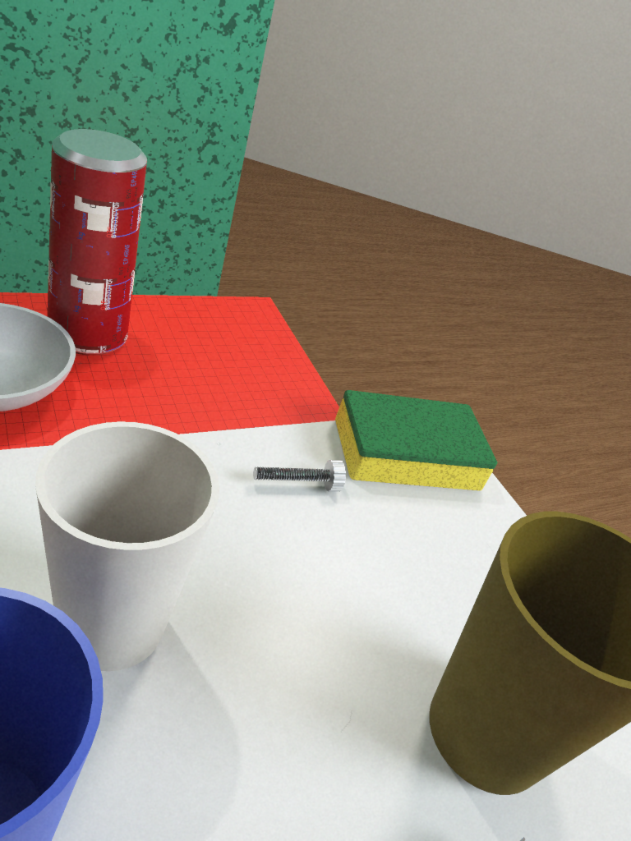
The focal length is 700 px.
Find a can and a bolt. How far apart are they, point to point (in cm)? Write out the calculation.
Can: pixel (94, 236), depth ≈ 41.3 cm
Bolt: pixel (327, 475), depth ≈ 42.0 cm
Offset in the image plane ≈ 19.8 cm
Depth offset = 42.0 − 41.3 = 0.7 cm
Total distance = √(offset in the image plane² + depth offset²) = √(19.8² + 0.7²) = 19.8 cm
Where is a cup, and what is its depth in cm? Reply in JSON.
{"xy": [522, 675], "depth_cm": 25.3}
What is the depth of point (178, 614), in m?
0.334
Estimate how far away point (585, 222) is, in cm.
283.6
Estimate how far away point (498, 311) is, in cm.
234.0
